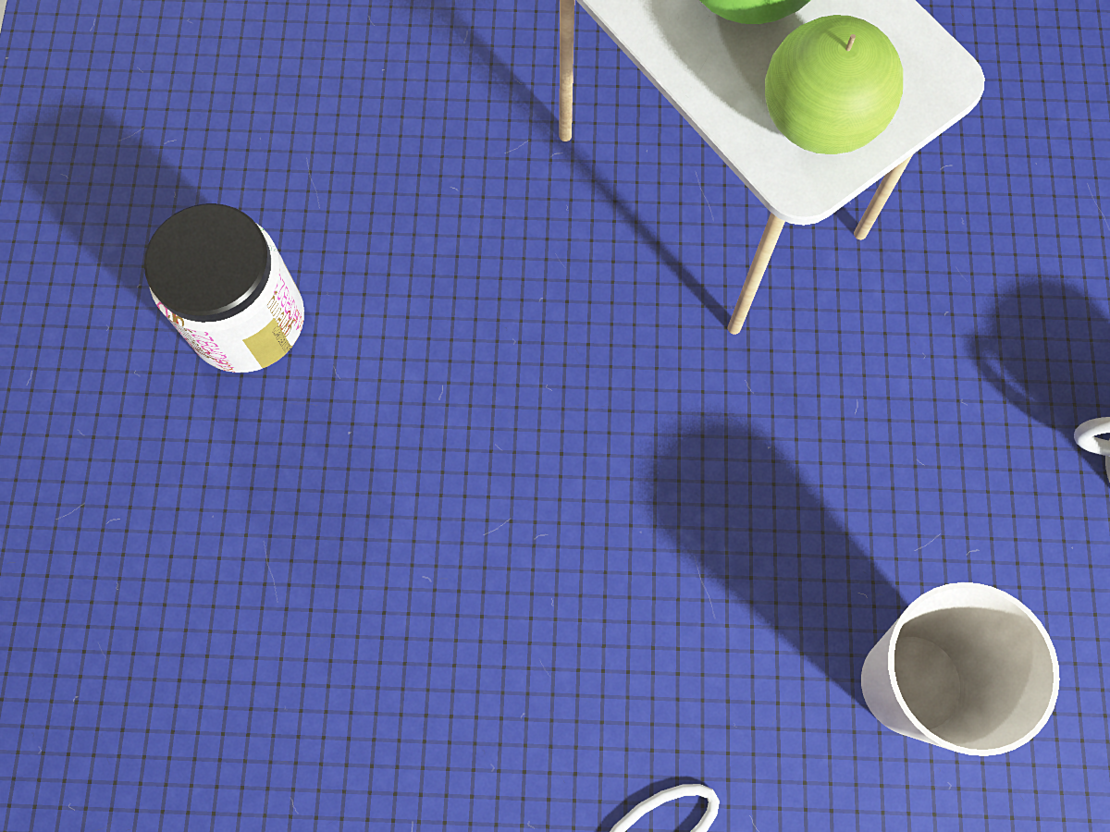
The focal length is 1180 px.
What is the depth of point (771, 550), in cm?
76.8
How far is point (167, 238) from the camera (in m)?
0.722
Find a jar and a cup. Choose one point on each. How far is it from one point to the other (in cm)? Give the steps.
Jar: pixel (224, 287), depth ≈ 71.2 cm
Cup: pixel (964, 671), depth ≈ 73.2 cm
Difference across the image ≈ 51.3 cm
Depth difference = 73.2 − 71.2 = 2.0 cm
Total distance = √(difference across the image² + depth difference²) = √(51.3² + 2.0²) = 51.3 cm
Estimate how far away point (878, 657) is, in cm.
67.5
